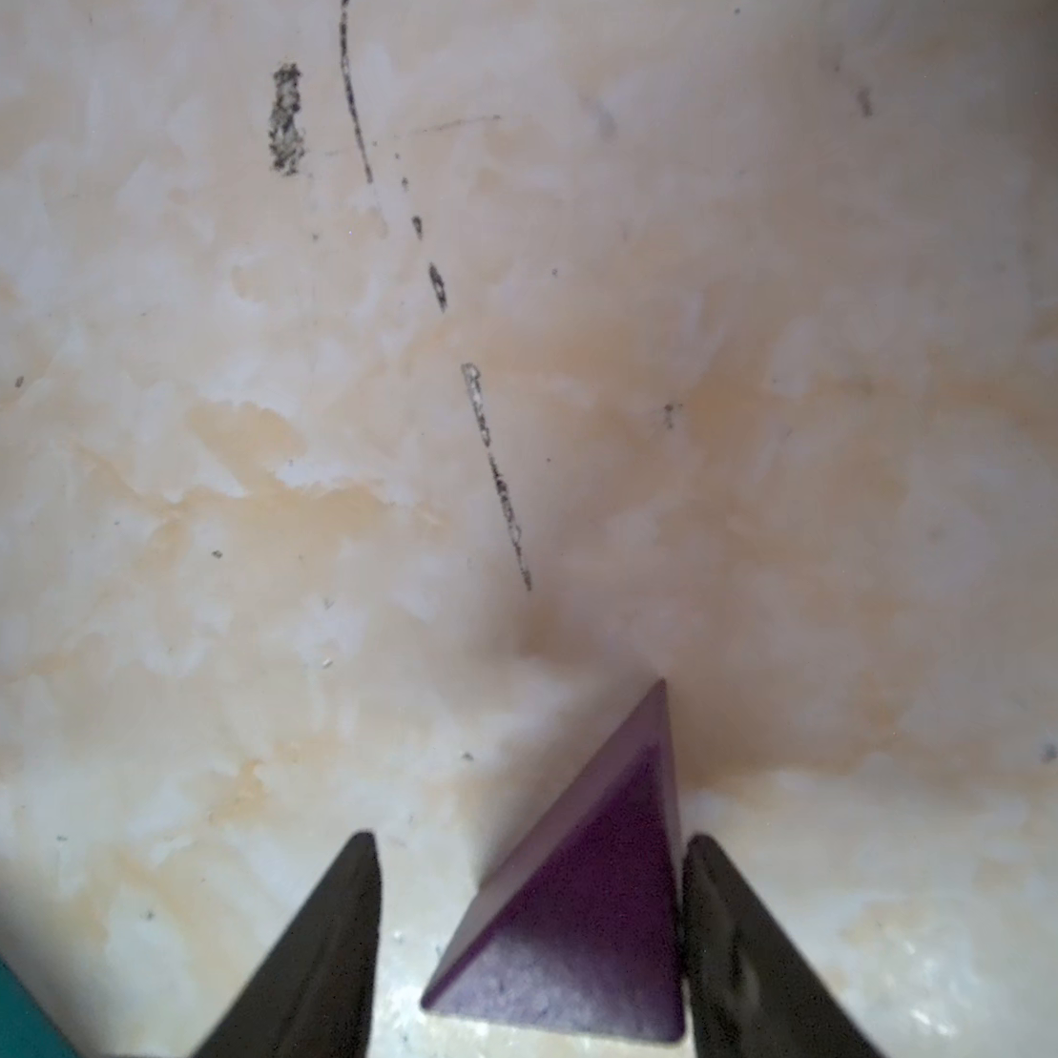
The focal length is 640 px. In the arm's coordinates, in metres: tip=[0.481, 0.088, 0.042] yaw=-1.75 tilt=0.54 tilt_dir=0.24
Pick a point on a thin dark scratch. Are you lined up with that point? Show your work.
Thin dark scratch: at (470, 373)
Spot straight below the gripper: (521, 880)
Error right in the picture ~ -0.016 m
Error up in the picture ~ 0.077 m
Picture right, in the arm's axes = (cos(yaw), sin(yaw)) = (cos(-1.75), sin(-1.75)) = (-0.178, -0.984)
Picture up, in the arm's axes = (-sin(yaw), cos(yaw)) = (0.984, -0.178)
Move = error right * picture right + error up * picture up = -0.016 * (-0.178, -0.984) + 0.077 * (0.984, -0.178) = (0.079, 0.002) m
Target = tip + move = (0.481, 0.088) + (0.079, 0.002) = (0.560, 0.090) m
Length of the move = sqrt(0.079**2 + 0.002**2) = 0.079 m
Lined up (within 0.02 m)? 0.079 >= 0.02, so no
